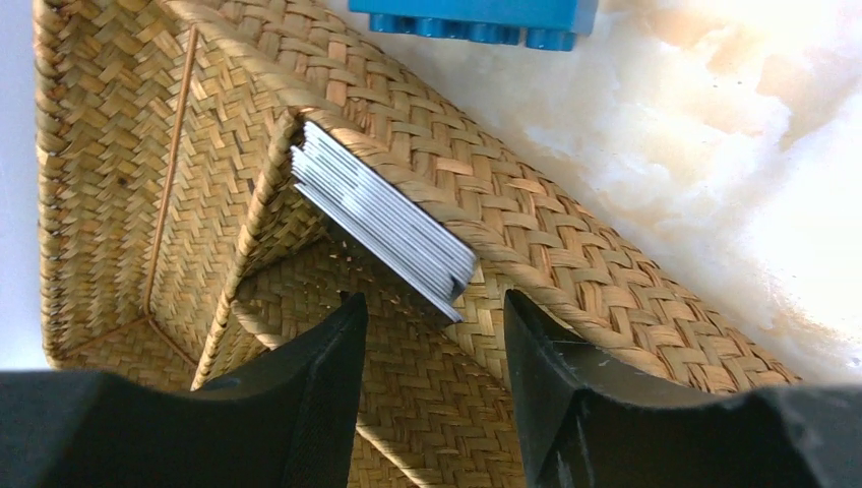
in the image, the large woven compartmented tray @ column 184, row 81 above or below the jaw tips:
above
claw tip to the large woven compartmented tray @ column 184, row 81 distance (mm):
162
